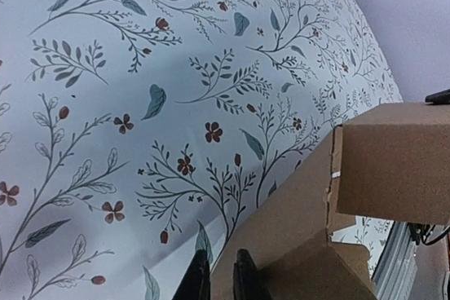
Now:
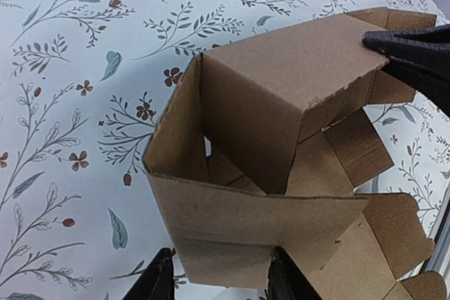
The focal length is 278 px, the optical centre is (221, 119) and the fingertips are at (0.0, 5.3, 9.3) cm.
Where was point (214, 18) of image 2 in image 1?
[250, 74]
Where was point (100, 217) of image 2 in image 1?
[134, 275]
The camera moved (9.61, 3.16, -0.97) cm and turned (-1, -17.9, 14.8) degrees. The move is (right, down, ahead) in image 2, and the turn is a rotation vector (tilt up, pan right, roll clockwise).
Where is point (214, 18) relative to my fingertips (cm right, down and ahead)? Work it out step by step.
Same point in image 1: (250, 74)
Lens distortion: small
With the camera's turn undone = (250, 74) rotated by (1, 17.9, -14.8) degrees = (328, 47)
Disparity in x = 328 - 214 = 114 px
Pixels from centre = 328 - 221 = 107 px
Depth = (focal length * move right - pixels from centre * move ahead) / disparity = (278 * 9.61 - 107 * (-0.97)) / 114 = (2671.58 - (-103.79)) / 114 = 2775.37 / 114 = 24.3 cm
Right of the camera ~ -0.7 cm
Down from the camera ~ -9.2 cm
Offset = (right, down, depth) - fingertips = (-0.7, -9.2, 24.3) - (0.0, 5.3, 9.3) = (-0.7, -14.5, 15.0) cm
Between the fingers? no
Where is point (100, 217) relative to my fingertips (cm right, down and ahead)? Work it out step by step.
Same point in image 1: (134, 275)
Lens distortion: large, but it mostly cancels out here
With the camera's turn undone = (134, 275) rotated by (1, 17.9, -14.8) degrees = (263, 270)
Disparity in x = 263 - 100 = 163 px
Pixels from centre = 263 - 221 = 42 px
Depth = (focal length * move right - pixels from centre * move ahead) / disparity = (278 * 9.61 - 42 * (-0.97)) / 163 = (2671.58 - (-40.74)) / 163 = 2712.32 / 163 = 16.6 cm
Right of the camera ~ -8.1 cm
Down from the camera ~ 6.6 cm
Offset = (right, down, depth) - fingertips = (-8.1, 6.6, 16.6) - (0.0, 5.3, 9.3) = (-8.1, 1.3, 7.3) cm
Between the fingers? no
